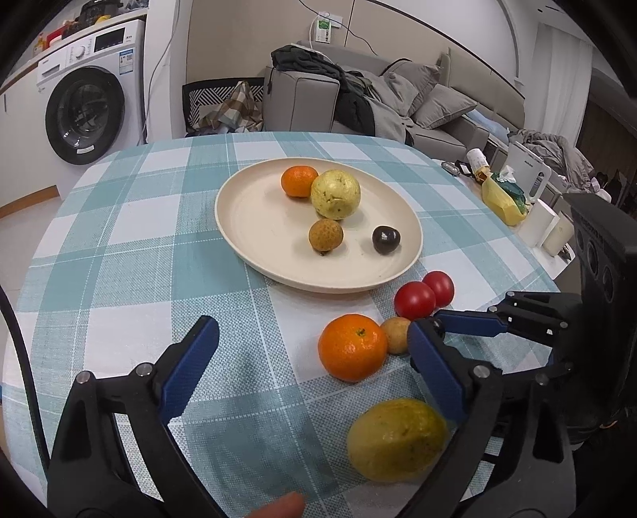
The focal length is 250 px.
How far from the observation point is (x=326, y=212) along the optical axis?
0.730 feet

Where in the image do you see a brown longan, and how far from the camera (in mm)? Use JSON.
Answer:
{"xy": [326, 234], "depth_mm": 193}

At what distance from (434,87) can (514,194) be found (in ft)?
3.585

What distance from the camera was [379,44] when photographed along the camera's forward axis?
49.85 inches

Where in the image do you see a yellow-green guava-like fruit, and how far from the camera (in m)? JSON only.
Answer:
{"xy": [336, 194], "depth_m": 0.210}

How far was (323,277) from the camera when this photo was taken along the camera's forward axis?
7.49 inches

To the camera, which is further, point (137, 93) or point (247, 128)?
point (247, 128)

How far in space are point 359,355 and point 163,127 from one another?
1212 mm

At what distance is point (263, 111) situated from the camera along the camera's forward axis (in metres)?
1.313

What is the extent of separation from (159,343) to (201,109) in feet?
5.214

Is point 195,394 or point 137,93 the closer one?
point 195,394

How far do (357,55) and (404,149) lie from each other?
134.1 centimetres

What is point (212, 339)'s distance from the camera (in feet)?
0.326

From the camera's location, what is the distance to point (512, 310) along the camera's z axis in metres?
0.134

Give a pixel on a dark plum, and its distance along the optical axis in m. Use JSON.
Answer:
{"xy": [385, 239], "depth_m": 0.210}

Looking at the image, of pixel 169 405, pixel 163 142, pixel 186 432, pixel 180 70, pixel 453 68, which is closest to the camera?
pixel 169 405

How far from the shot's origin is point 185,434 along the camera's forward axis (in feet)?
0.309

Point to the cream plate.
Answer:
(247, 247)

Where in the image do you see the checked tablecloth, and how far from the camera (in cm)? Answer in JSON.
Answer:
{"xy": [131, 279], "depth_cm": 15.9}

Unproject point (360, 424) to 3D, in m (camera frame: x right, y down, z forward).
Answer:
(0.022, 0.083, 0.092)

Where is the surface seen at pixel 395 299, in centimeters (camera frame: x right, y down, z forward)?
(6.1, 3.7, 17.2)

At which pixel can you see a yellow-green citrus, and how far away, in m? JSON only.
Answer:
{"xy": [396, 440], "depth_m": 0.076}

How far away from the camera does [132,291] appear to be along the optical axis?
0.152 metres
